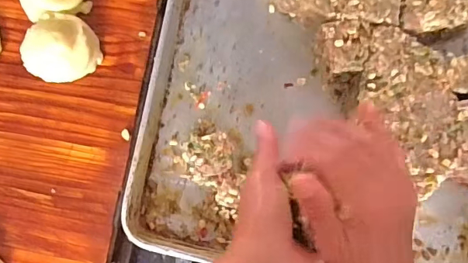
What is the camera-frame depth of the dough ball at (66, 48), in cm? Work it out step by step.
Opposite edges: (19, 53), (102, 53)
Real size across the view ~ 9.2 cm
Size in the image = 102 - 19 = 83 px
Focal length ~ 440 px
Distance from the camera = focal length * real size / size in the image = 440 * 9.2 / 83 = 48.8 cm
